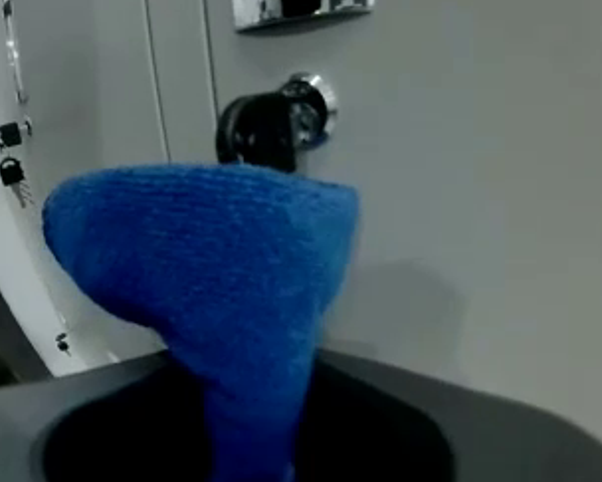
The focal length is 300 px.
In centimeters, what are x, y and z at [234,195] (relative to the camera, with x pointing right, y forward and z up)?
(-1.4, 6.0, 0.9)

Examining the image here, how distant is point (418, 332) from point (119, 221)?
0.10m

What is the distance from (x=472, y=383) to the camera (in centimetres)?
9.9

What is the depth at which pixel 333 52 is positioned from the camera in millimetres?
71

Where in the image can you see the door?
(569, 92)

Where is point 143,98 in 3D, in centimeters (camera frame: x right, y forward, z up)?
(-6.9, 11.1, 6.3)

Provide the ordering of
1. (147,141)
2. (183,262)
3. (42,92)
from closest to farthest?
(183,262) → (147,141) → (42,92)

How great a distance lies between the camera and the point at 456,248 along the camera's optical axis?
0.266ft

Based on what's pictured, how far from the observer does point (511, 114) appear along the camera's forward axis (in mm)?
61

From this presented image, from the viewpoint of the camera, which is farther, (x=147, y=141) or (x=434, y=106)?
(x=147, y=141)

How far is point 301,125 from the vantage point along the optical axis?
7.8 centimetres

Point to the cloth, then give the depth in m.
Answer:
[202, 270], 0.062 m

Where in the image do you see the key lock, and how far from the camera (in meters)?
(272, 120), 0.081 meters

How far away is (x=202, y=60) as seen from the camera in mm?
89

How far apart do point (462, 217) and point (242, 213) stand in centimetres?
5.7

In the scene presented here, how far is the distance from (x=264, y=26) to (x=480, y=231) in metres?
0.08

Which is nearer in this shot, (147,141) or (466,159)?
(466,159)

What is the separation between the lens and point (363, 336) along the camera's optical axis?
11.2cm

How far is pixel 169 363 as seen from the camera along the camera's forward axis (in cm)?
7.1

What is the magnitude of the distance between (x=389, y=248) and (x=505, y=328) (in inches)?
1.73
